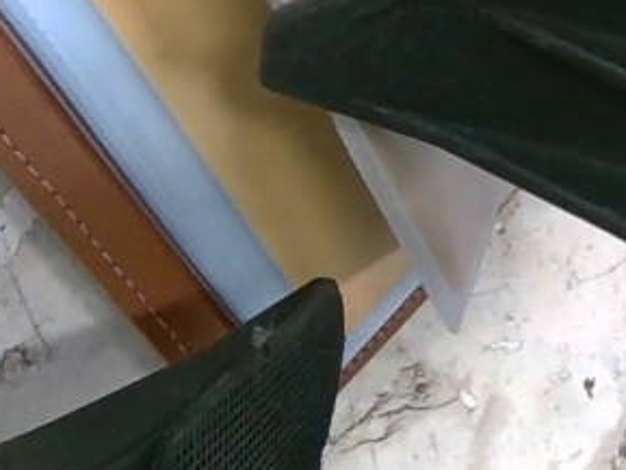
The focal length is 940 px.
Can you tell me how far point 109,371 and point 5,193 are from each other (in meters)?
0.034

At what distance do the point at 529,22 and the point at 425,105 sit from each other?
0.86 inches

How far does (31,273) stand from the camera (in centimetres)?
16.6

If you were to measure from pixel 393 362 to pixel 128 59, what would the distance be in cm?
8.5

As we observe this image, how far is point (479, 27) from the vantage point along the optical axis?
12.6 centimetres

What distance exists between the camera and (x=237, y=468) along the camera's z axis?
4.05 inches

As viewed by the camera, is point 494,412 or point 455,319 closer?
point 455,319

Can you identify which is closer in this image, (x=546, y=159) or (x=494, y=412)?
(x=546, y=159)

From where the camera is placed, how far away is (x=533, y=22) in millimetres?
122

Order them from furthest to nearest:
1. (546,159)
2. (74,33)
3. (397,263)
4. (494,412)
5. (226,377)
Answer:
1. (494,412)
2. (397,263)
3. (74,33)
4. (546,159)
5. (226,377)

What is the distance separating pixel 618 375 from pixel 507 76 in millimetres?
141

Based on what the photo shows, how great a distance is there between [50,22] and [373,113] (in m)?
0.051

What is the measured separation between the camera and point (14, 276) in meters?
0.164

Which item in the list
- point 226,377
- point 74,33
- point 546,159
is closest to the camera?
point 226,377

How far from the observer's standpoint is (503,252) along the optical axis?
0.718 feet

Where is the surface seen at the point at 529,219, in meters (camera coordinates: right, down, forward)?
(0.052, -0.003, 0.223)

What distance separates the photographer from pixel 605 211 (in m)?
0.131

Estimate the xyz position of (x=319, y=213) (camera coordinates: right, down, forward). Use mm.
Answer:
(2, -4, 181)

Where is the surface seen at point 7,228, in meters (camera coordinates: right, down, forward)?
(-0.046, -0.001, 0.163)

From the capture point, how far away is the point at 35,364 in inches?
6.59

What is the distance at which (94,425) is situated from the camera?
0.095 meters

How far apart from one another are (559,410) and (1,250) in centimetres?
13.7
